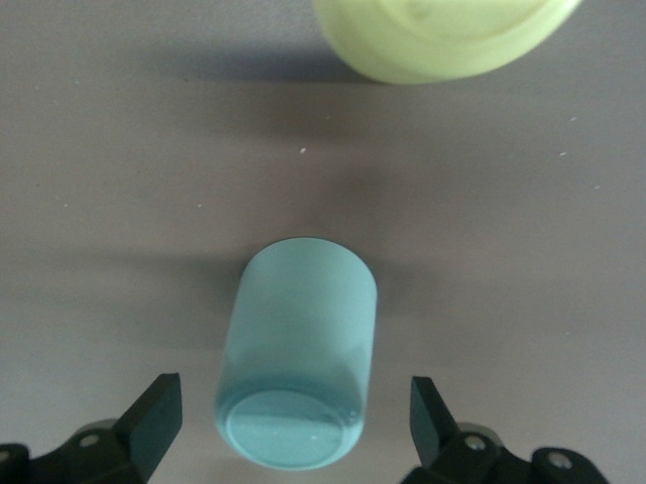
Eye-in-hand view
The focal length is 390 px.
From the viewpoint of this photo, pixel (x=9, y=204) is 195 mm away.
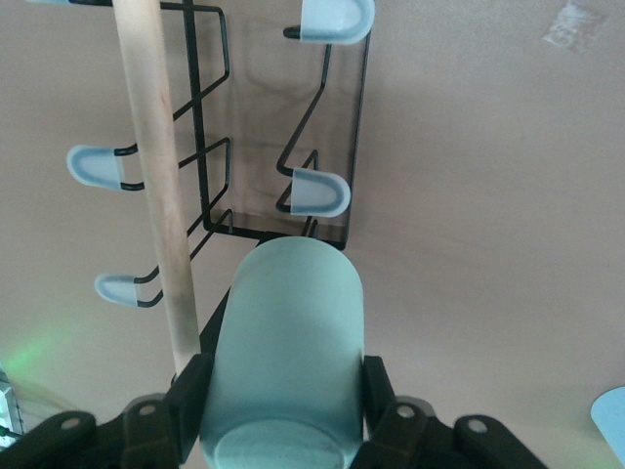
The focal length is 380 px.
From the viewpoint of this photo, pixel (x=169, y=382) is 490 mm away.
